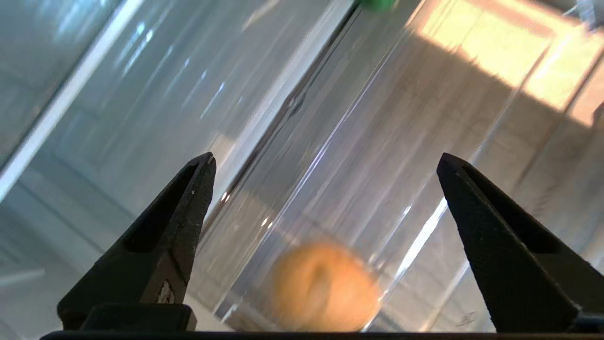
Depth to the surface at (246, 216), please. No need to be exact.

36cm.

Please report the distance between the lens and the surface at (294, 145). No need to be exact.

37cm.

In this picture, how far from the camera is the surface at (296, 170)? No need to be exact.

37cm.

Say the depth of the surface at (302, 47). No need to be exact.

35cm.

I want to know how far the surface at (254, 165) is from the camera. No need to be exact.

37cm.

